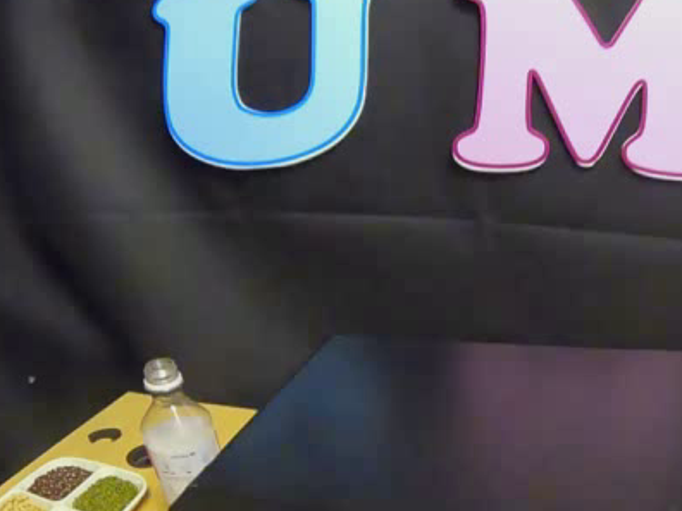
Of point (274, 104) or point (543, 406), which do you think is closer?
point (543, 406)

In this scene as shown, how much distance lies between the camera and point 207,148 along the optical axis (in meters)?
0.734

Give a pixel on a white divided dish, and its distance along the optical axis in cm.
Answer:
(68,506), 47.3 cm

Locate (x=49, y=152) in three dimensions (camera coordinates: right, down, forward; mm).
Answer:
(-460, -189, 775)

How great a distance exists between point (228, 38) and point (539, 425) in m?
0.671

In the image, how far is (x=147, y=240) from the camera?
772 millimetres

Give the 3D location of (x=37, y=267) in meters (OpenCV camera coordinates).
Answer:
(-0.496, 0.006, 0.815)

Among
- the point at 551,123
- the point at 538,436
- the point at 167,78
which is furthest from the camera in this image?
the point at 167,78

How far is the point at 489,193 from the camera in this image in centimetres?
66.5

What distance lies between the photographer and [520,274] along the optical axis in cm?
67.2

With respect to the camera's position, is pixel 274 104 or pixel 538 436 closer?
pixel 538 436

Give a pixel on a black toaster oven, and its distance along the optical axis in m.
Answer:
[526,448], 0.243 m

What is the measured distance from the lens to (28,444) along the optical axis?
883 millimetres

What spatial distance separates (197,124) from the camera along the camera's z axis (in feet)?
2.397

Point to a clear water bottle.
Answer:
(174, 430)

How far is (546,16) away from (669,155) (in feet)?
0.831

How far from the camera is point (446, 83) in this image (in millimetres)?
653

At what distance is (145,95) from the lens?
74.0 cm

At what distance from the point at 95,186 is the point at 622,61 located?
28.81 inches

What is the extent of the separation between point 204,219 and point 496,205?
384 mm
